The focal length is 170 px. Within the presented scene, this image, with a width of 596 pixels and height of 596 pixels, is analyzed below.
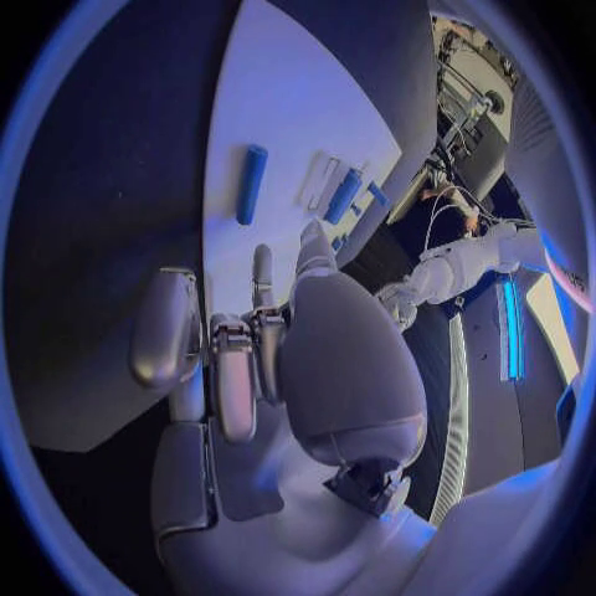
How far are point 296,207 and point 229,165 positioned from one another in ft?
0.326

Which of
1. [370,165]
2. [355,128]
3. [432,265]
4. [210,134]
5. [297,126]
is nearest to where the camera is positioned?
[210,134]

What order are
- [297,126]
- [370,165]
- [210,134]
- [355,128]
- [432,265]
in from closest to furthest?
[210,134]
[297,126]
[355,128]
[370,165]
[432,265]

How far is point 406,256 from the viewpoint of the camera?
219.8 centimetres

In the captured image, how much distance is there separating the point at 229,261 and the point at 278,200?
0.237ft

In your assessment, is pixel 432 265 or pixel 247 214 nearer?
pixel 247 214

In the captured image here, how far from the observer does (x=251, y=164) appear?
0.308ft

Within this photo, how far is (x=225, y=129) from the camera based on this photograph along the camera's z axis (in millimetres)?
77

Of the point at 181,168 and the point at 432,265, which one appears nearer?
the point at 181,168

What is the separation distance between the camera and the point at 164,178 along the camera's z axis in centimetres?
7.4

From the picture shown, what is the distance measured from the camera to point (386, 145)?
0.209 m

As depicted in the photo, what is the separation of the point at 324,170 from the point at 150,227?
0.159 metres

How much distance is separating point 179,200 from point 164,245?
0.032m

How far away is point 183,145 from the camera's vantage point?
0.070 metres

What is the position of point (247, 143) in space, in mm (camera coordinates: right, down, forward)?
(-31, -85, 94)

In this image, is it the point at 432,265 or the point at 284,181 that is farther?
the point at 432,265

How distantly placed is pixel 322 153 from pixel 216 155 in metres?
0.109

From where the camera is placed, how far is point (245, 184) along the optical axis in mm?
104

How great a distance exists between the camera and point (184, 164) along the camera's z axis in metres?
0.078

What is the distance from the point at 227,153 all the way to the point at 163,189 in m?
0.046

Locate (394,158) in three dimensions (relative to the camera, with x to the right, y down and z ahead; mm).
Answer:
(210, -232, 264)

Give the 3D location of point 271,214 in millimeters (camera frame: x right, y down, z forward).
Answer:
(-23, -69, 164)

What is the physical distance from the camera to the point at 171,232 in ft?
0.337
